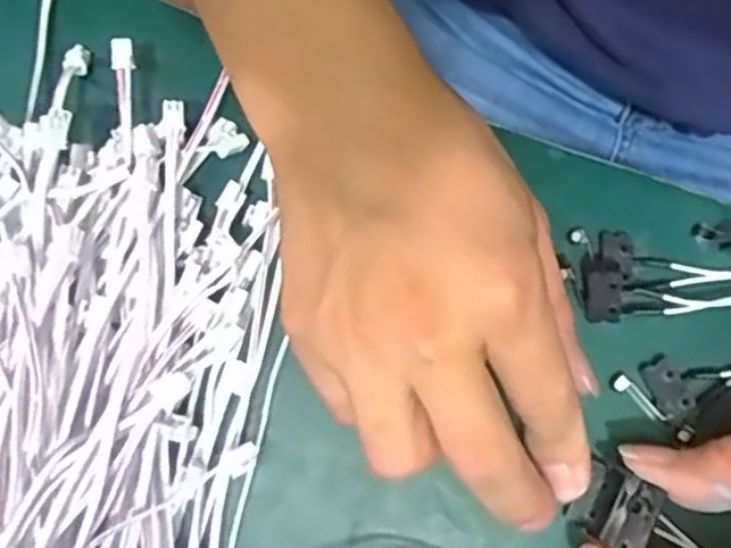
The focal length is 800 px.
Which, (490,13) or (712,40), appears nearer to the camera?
(712,40)

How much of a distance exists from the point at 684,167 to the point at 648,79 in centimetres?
8.5

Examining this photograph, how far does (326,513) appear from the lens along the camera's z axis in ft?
0.826

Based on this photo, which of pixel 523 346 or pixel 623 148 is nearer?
pixel 523 346

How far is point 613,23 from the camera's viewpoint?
1.301 ft

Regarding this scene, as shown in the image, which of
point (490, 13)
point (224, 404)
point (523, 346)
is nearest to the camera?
point (523, 346)

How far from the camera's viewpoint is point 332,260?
22.1cm

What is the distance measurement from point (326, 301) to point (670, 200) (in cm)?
12.8

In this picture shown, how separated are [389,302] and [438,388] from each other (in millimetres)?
26

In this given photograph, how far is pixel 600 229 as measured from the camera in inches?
10.55

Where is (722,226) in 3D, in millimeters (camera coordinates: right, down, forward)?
(119, -16, 263)

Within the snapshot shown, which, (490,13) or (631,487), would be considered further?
(490,13)

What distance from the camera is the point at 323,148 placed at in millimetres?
222

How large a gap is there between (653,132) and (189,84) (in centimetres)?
30.3

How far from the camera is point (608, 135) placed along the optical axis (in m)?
0.477

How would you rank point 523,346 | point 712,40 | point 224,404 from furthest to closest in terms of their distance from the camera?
1. point 712,40
2. point 224,404
3. point 523,346

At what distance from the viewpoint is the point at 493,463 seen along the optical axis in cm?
21.1

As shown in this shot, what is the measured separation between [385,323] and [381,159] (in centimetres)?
4.4

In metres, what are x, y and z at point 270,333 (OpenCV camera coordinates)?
(-0.031, 0.019, 0.260)

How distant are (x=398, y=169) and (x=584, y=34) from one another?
0.244 m

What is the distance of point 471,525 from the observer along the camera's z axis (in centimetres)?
25.1

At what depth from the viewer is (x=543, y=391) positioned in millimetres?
223

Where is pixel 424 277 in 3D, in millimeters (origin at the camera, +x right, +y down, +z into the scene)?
(15, 1, 206)
